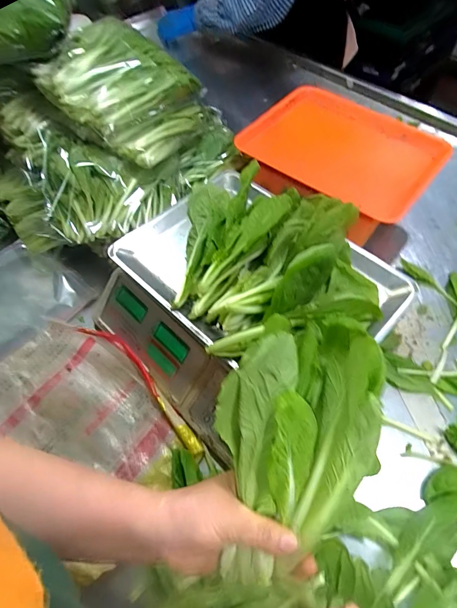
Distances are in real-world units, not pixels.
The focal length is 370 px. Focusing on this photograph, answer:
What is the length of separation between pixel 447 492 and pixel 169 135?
60.8cm

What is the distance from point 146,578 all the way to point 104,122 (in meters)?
0.57

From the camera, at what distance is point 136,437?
0.48m

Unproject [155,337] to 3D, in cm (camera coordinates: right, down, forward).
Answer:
(-9.7, 4.5, 49.4)

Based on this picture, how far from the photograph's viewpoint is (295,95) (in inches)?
27.61

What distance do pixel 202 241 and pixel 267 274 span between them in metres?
0.10

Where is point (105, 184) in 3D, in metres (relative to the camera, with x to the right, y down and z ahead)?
(-0.177, -0.173, 0.533)

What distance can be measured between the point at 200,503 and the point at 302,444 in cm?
9.4

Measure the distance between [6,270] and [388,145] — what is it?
2.381ft

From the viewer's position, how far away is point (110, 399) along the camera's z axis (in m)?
0.49

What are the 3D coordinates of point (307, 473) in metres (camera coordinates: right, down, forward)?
(0.063, 0.136, 0.295)

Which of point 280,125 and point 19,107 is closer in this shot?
point 19,107

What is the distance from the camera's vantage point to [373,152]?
0.71 metres

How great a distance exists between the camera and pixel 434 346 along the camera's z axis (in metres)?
0.55

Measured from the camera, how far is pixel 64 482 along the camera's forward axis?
0.30 metres

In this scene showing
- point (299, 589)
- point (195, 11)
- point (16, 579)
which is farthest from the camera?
point (195, 11)

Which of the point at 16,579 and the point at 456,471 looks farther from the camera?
the point at 456,471

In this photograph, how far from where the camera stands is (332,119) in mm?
679

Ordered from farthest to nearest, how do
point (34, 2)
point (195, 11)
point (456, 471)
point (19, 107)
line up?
point (195, 11) → point (19, 107) → point (34, 2) → point (456, 471)

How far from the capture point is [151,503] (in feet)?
0.96

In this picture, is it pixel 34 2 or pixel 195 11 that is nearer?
pixel 34 2

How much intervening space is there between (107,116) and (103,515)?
487 millimetres

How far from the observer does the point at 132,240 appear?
51.0 cm
